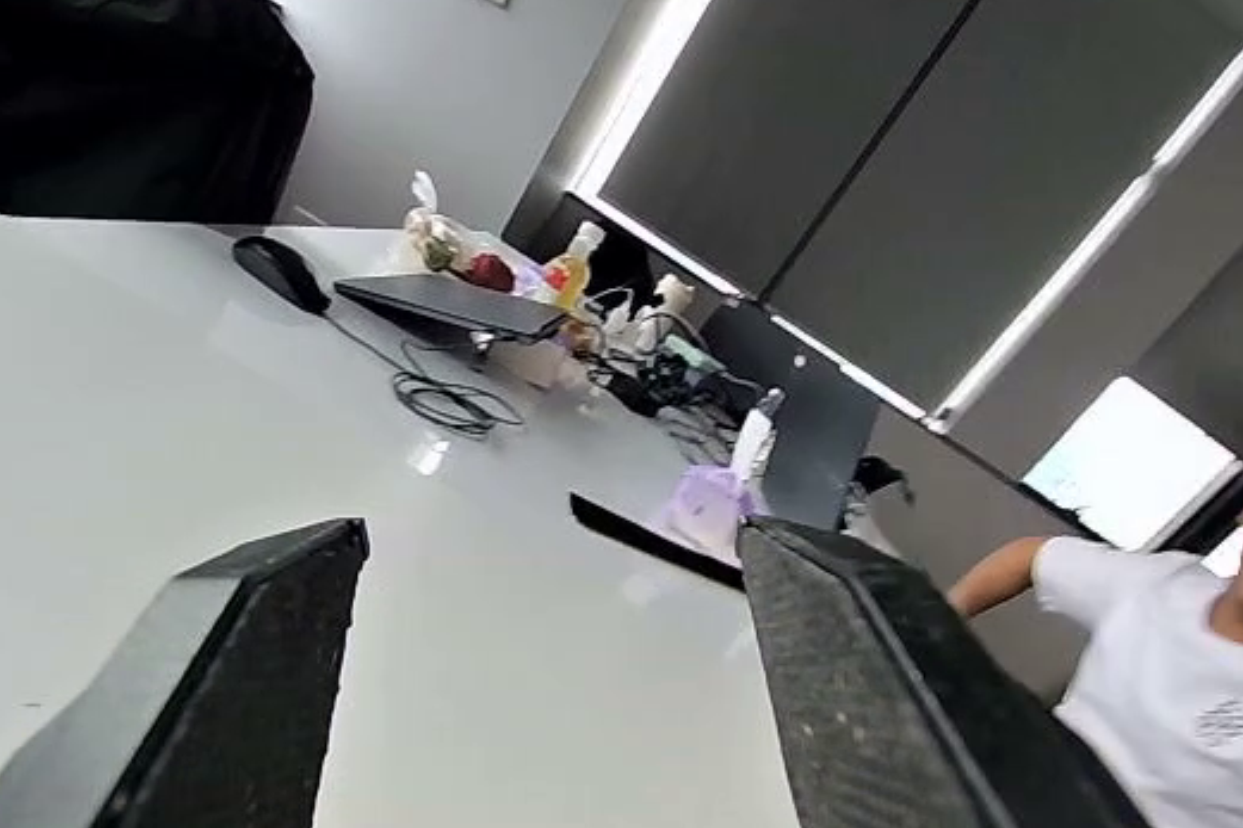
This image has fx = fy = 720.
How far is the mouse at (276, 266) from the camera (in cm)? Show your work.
True size ≈ 10.9 cm
Endpoints: (238, 239), (330, 303)
Apparent size = √((330 − 238)² + (303 − 239)²) = 112 px
Distance from the camera = focal length × true size / apparent size = 720 × 10.9 / 112 = 70.1 cm
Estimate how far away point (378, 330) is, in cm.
77.4
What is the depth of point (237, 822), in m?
0.066
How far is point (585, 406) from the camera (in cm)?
99.8
